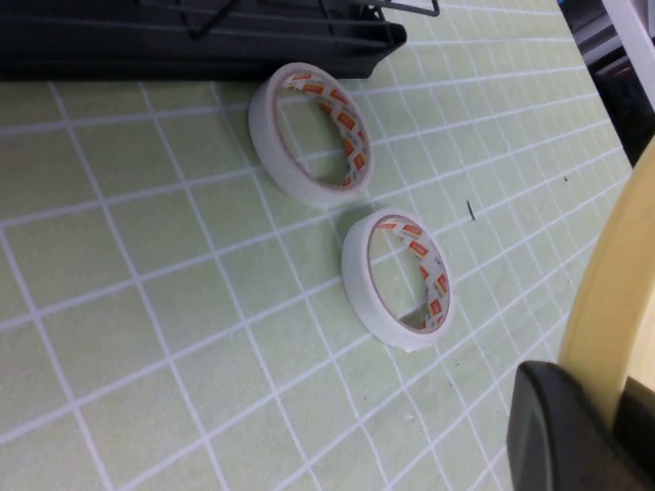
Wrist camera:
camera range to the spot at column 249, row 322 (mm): 328
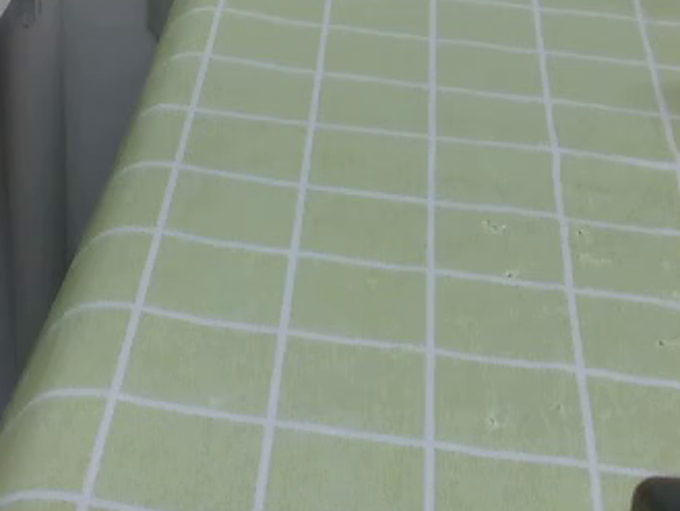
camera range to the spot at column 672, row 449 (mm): 380
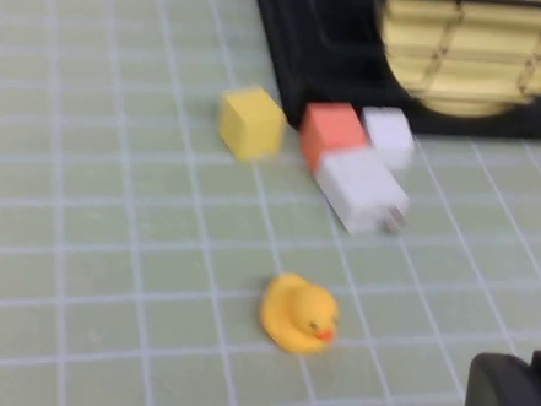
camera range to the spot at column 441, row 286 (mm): 517
